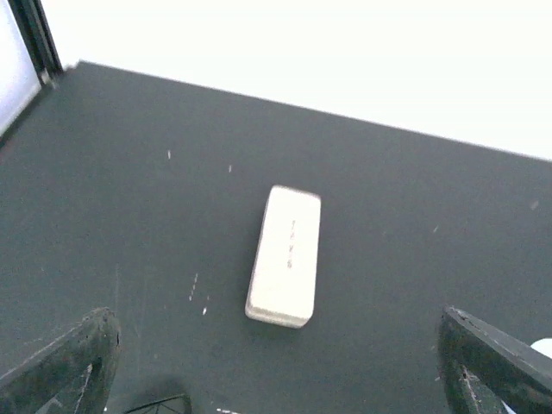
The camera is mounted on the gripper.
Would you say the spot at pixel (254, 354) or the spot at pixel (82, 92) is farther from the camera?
spot at pixel (82, 92)

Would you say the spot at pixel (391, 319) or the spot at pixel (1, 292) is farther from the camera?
spot at pixel (391, 319)

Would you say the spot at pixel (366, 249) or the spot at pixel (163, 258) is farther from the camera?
spot at pixel (366, 249)

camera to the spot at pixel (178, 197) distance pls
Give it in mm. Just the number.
429

